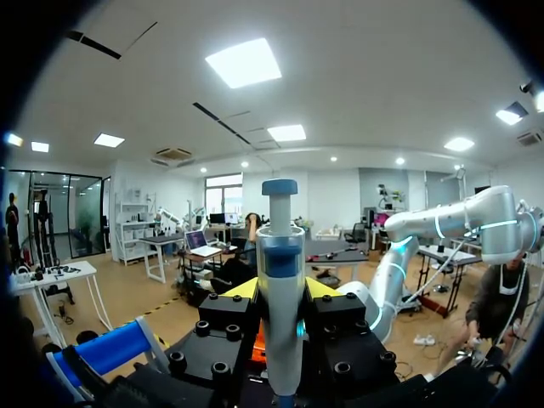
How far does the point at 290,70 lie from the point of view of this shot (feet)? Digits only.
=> 4.7
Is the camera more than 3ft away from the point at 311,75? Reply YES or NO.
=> YES
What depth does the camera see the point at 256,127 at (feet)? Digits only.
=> 9.0
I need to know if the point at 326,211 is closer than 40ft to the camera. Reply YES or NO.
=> YES
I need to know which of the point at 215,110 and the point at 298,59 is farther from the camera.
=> point at 215,110
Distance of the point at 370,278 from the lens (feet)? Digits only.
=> 9.5
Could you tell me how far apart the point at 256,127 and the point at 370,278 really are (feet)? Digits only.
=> 11.0
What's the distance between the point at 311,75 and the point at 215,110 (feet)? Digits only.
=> 4.5
